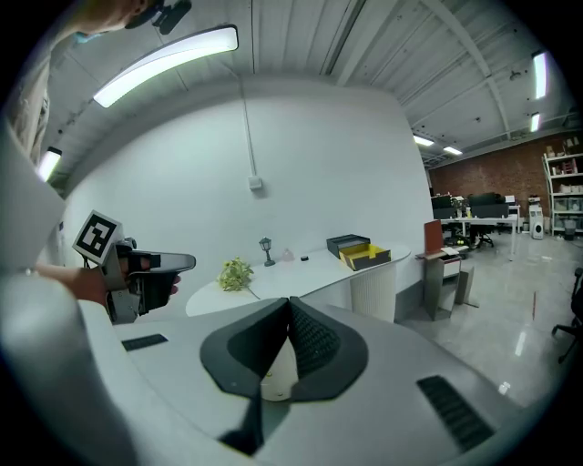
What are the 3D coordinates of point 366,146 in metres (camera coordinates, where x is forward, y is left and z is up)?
(1.101, -0.697, 0.794)

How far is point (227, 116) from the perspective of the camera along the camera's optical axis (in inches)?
35.40

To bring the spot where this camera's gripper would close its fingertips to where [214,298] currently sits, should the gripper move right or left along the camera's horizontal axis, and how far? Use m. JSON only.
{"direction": "left", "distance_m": 0.335}

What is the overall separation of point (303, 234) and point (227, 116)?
1182 mm

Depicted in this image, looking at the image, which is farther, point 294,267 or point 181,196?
point 181,196

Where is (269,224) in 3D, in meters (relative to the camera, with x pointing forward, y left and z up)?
(0.980, 0.174, 0.043)

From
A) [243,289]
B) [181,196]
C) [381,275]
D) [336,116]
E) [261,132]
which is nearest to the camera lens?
[243,289]

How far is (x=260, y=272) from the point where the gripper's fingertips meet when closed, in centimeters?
71.7

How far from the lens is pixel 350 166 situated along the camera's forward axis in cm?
107.4

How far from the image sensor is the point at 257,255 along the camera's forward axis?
0.970 meters

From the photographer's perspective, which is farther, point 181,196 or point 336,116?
point 336,116

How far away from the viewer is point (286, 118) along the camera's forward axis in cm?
97.7

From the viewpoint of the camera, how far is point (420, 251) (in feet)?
4.092

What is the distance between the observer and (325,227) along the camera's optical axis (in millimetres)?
1047

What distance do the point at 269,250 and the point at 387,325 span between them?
95.9 cm

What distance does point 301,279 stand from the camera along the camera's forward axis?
583mm

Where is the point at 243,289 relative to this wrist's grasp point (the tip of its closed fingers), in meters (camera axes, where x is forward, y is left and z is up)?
(0.463, 0.216, -0.215)

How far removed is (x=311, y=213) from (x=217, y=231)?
706 millimetres

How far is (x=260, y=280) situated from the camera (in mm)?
652

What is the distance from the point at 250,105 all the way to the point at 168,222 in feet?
3.926

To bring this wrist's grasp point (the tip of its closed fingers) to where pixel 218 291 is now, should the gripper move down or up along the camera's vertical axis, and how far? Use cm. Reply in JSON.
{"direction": "down", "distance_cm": 24.3}

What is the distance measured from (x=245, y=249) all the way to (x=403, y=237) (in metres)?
1.487

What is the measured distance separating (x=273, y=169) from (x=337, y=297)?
114.7cm

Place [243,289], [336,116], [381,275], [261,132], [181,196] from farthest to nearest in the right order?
[336,116]
[261,132]
[181,196]
[381,275]
[243,289]

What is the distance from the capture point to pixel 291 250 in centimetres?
100.9

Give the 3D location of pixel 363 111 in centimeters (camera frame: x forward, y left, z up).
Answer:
(109.8, -74.1, 126.7)

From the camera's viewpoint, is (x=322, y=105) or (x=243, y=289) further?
(x=322, y=105)
